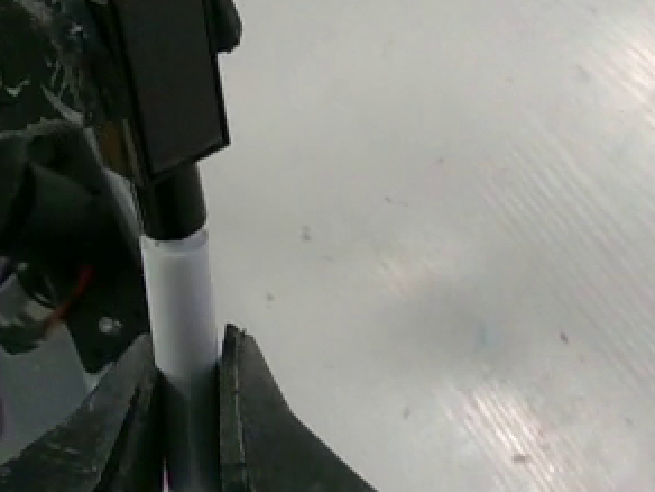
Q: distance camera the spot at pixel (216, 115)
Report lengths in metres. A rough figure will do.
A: approx. 0.10 metres
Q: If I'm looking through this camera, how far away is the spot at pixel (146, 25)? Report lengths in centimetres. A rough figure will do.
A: approx. 9 centimetres
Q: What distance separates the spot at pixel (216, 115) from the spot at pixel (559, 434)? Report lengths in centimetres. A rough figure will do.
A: approx. 32 centimetres
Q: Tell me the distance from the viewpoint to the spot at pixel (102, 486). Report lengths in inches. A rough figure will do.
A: approx. 3 inches
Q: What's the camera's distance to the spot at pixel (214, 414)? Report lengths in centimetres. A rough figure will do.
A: approx. 13 centimetres
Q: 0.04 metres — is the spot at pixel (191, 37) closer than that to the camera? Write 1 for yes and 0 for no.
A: 0
